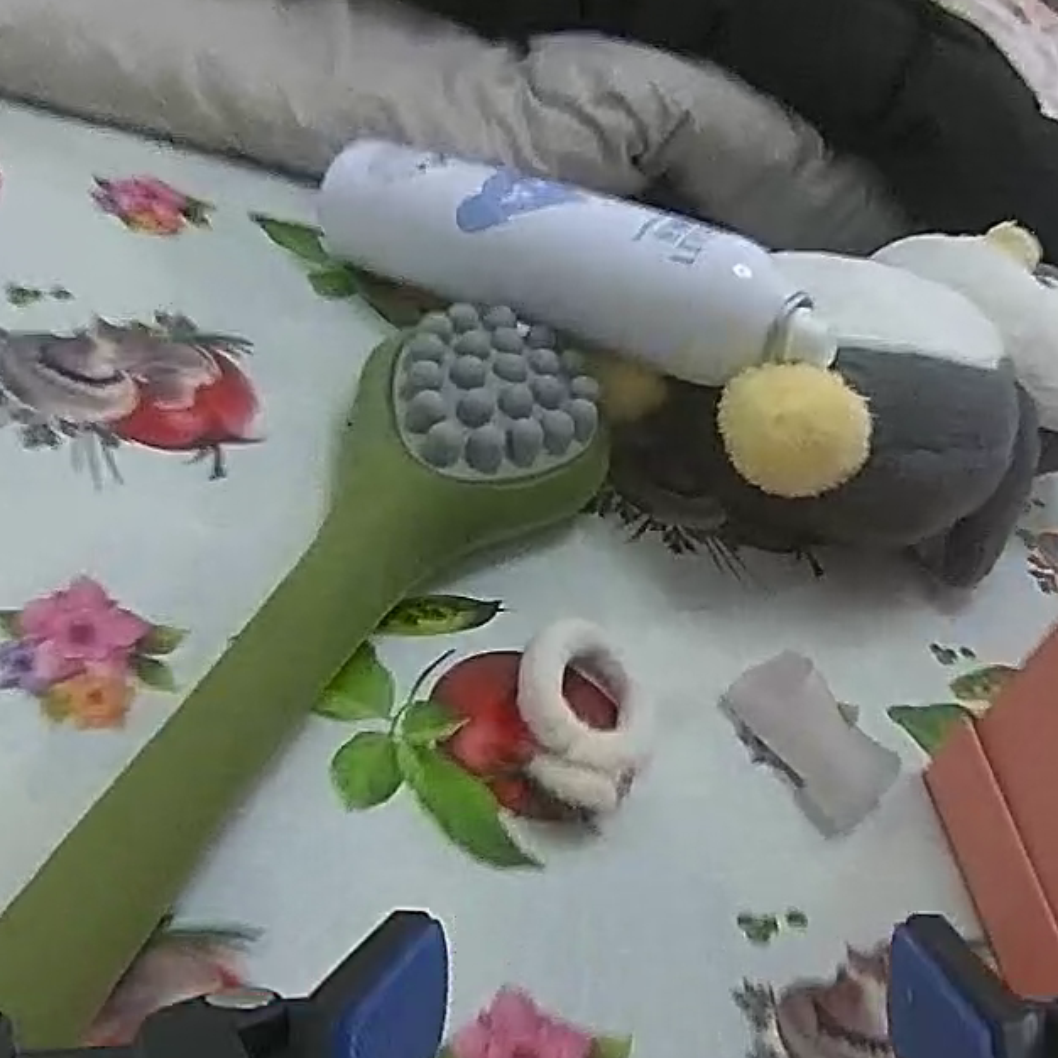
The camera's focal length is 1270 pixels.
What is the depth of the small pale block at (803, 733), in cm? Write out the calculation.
Actual size ≈ 7.0 cm
Opposite edges: (744, 669), (875, 811)
Size in the image = √((875 - 744)² + (811 - 669)²) = 193 px
Depth = focal length × actual size / size in the image = 1270 × 7.0 / 193 = 46.1 cm
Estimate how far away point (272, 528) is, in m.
0.425
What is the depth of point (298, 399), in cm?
47.5
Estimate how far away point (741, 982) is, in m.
0.381
